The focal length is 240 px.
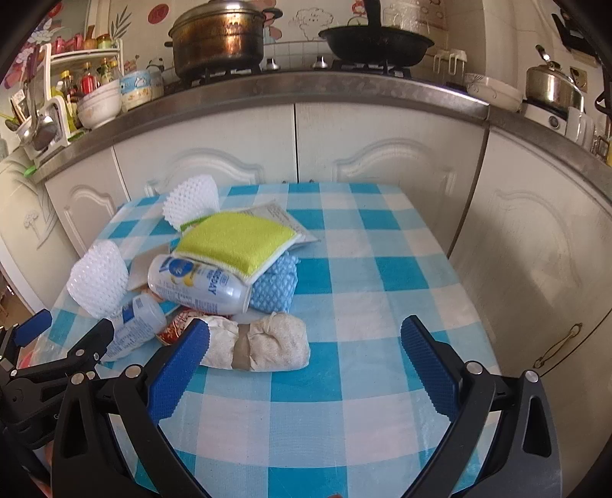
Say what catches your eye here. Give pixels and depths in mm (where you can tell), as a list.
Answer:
- yellow-green sponge (236,241): 224 mm
- pot (218,35)
- blue cloth (275,281): 214 mm
- pan (377,42)

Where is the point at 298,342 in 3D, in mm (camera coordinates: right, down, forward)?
(-7, 66, 168)

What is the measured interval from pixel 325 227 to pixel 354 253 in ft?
0.210

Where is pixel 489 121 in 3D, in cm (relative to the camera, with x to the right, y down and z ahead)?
(37.1, -27.0, 31.5)

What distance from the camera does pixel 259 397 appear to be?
159 mm

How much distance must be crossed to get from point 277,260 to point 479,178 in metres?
0.495

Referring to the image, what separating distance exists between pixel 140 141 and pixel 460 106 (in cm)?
63.5

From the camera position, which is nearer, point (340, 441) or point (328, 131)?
point (340, 441)

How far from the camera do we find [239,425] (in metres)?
0.139

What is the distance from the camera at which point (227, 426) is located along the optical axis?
0.138 meters

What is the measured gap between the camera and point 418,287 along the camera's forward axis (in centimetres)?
24.3

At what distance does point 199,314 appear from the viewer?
0.646 ft

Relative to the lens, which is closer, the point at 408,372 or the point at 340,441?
the point at 340,441

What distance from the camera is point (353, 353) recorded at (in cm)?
18.9

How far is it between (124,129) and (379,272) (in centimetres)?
52.0

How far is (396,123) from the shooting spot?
366 mm

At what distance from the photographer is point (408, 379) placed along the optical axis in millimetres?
166

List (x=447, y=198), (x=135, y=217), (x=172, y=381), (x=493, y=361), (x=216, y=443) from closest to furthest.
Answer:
(x=172, y=381) → (x=216, y=443) → (x=493, y=361) → (x=135, y=217) → (x=447, y=198)
